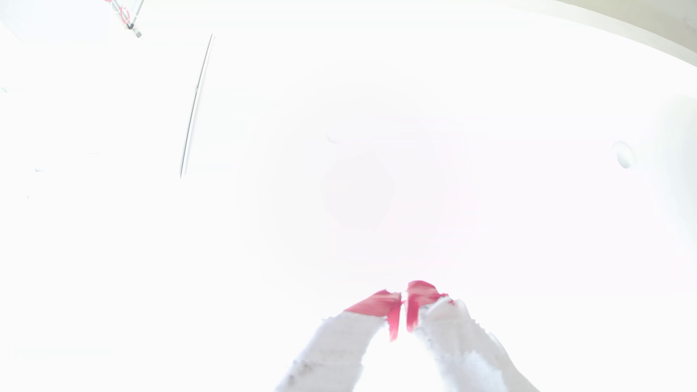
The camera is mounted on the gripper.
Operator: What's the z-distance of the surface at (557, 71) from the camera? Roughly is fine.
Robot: 31 centimetres
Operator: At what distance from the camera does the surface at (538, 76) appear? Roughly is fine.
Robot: 31 centimetres
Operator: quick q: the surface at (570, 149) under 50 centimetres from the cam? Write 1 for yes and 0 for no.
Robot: 1
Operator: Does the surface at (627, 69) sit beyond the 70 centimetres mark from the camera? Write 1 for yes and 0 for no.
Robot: 0
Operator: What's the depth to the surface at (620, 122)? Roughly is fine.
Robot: 30 centimetres
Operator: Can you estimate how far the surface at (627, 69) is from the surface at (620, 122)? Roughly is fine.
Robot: 5 centimetres
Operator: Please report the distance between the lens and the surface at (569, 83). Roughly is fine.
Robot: 31 centimetres
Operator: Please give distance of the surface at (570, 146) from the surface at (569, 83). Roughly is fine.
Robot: 5 centimetres
